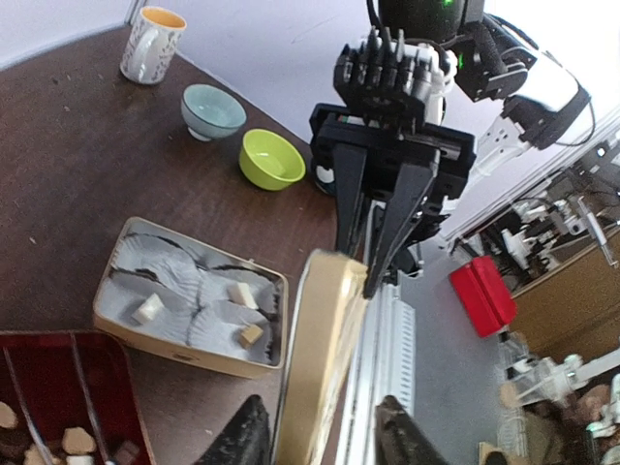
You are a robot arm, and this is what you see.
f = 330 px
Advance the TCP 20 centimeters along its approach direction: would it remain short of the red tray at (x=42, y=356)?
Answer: No
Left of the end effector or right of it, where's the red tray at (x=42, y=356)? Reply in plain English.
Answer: Relative to the gripper, the red tray at (x=42, y=356) is on the left.
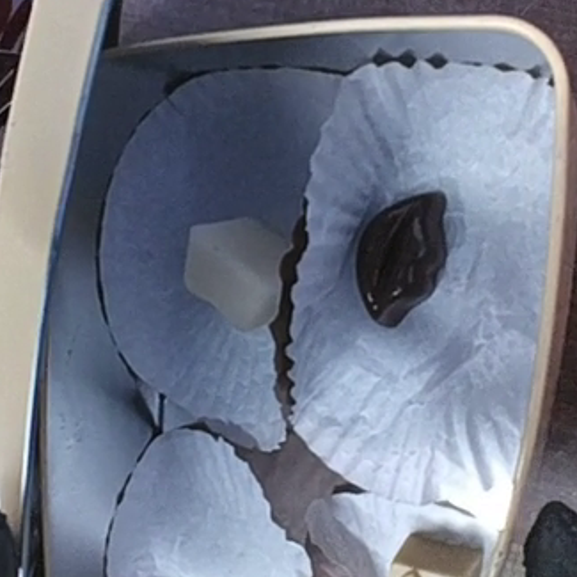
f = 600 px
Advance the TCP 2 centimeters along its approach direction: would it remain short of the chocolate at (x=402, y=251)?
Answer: Yes
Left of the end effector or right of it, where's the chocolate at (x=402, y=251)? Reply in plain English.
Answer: Relative to the gripper, the chocolate at (x=402, y=251) is on the right.
